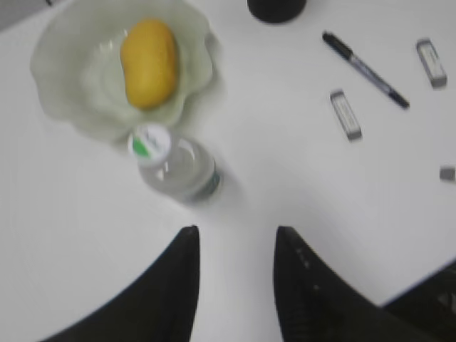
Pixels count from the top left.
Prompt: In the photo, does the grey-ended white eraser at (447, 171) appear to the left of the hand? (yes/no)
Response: no

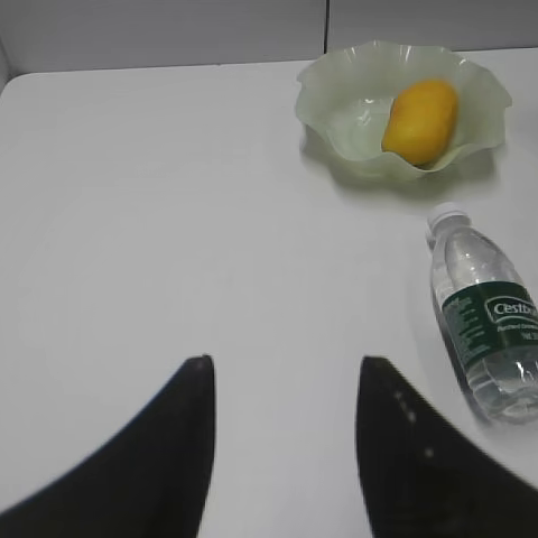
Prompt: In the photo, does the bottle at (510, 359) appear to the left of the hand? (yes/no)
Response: no

